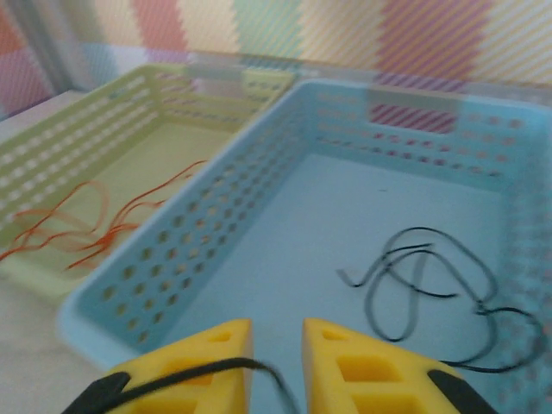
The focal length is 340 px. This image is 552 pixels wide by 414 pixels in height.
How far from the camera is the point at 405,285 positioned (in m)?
0.242

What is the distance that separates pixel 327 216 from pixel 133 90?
11.37 inches

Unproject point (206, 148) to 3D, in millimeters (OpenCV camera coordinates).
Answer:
(-79, -72, 409)

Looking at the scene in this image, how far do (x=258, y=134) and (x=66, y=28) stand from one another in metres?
0.505

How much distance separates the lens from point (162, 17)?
0.451 metres

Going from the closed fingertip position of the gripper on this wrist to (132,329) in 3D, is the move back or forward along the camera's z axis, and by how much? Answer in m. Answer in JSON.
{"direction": "forward", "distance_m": 0.109}

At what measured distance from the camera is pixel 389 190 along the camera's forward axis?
0.319 meters

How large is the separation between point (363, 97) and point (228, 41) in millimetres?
207

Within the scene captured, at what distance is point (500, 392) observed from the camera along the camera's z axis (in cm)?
17.6

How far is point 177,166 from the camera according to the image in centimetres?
38.7

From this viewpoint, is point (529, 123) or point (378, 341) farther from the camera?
point (529, 123)

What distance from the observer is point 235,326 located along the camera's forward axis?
84mm

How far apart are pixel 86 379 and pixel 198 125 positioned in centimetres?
31.5

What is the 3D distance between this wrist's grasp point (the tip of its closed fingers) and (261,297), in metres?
0.158

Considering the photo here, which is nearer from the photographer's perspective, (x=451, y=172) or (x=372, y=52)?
(x=451, y=172)

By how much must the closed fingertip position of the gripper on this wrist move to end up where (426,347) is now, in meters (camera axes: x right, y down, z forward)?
(0.095, 0.051, 0.116)

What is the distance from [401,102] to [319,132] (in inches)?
3.42

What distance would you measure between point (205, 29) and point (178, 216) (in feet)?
1.032

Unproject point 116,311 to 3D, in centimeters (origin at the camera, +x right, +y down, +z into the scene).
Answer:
(-8.7, 5.8, 18.8)

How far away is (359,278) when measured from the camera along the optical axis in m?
0.251

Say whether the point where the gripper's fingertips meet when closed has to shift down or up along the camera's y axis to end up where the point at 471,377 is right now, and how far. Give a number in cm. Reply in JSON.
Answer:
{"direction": "down", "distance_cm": 6.2}

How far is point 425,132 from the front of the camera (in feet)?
0.990

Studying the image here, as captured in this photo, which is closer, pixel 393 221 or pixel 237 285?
pixel 237 285

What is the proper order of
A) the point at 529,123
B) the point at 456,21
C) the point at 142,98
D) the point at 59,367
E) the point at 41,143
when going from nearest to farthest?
the point at 59,367 < the point at 529,123 < the point at 456,21 < the point at 41,143 < the point at 142,98

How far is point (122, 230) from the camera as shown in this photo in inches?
12.44

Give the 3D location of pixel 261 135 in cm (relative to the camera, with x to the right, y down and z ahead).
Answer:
(-0.9, -6.1, 28.5)

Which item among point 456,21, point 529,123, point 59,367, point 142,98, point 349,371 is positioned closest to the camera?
point 349,371
